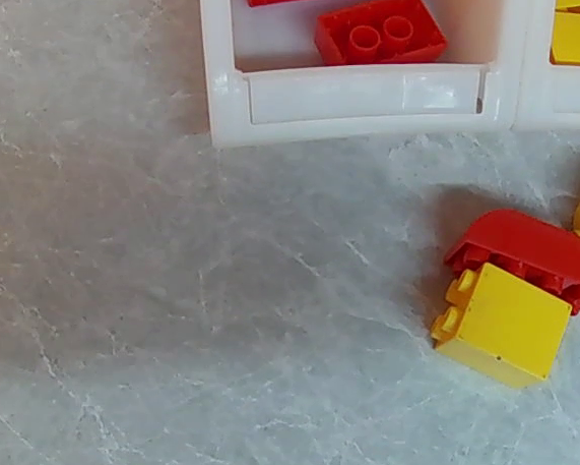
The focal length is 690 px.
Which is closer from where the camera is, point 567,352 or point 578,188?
point 567,352

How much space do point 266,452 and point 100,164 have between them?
0.138m

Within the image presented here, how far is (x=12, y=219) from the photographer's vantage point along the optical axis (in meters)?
0.275

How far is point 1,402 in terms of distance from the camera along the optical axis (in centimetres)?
25.1

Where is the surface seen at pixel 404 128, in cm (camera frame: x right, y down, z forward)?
(4.4, -4.1, 26.3)

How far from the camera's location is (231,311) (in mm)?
266

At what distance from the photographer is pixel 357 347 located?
0.264m

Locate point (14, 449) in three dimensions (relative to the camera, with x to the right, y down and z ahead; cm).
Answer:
(-11.1, 8.2, 24.5)

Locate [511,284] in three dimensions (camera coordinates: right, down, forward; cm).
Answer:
(8.1, 1.8, 24.2)

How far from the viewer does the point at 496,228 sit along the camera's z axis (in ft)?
0.819

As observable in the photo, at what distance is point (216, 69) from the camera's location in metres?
0.241

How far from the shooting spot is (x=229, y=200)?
0.922 ft

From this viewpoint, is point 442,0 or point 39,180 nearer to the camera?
point 39,180

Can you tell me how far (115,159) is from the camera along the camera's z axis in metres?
0.285

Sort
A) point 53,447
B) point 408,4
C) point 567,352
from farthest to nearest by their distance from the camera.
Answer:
1. point 408,4
2. point 567,352
3. point 53,447

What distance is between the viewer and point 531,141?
29.7 cm

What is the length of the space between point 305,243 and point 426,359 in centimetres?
6.7

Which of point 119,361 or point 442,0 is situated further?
point 442,0

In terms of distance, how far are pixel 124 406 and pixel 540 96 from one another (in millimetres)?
205

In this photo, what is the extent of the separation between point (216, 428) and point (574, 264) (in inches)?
5.94

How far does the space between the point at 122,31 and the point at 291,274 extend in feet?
0.470

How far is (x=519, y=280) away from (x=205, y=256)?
0.401ft

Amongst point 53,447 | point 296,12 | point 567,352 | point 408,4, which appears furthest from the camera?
point 296,12
